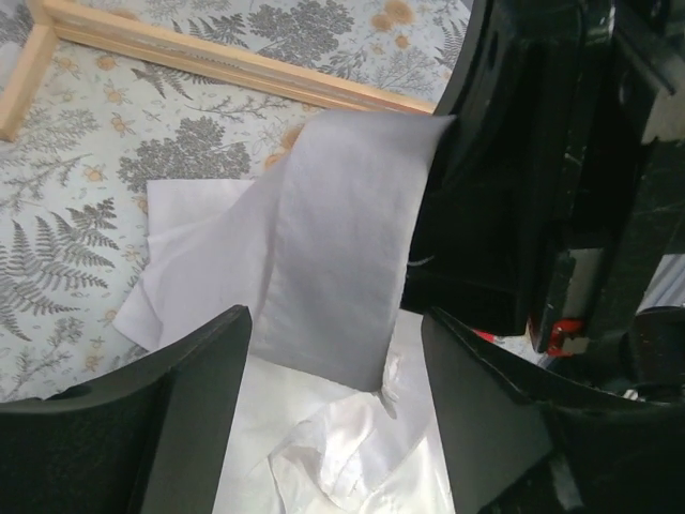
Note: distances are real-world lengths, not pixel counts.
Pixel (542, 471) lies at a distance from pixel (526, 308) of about 7 centimeters.
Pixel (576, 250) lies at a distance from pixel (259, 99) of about 45 centimeters.
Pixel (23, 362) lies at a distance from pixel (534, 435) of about 41 centimeters.
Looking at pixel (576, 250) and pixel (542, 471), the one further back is pixel (576, 250).
